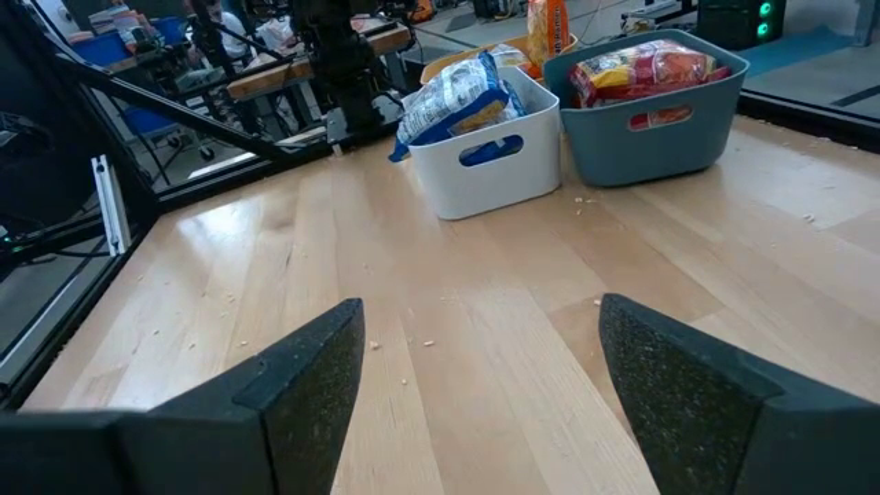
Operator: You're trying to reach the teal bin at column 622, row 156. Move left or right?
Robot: right
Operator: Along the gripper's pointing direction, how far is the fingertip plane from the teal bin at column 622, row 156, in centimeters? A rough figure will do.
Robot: 30
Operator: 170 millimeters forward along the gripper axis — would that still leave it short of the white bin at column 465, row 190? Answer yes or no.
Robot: Yes.
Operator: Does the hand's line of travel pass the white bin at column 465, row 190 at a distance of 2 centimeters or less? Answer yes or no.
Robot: No.
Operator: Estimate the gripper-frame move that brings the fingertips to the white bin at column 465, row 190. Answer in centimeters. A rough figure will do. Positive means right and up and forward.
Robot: 1, -4, 31
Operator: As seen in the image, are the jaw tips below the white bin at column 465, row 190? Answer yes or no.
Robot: Yes.
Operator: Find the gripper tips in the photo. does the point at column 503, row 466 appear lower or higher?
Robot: Lower.
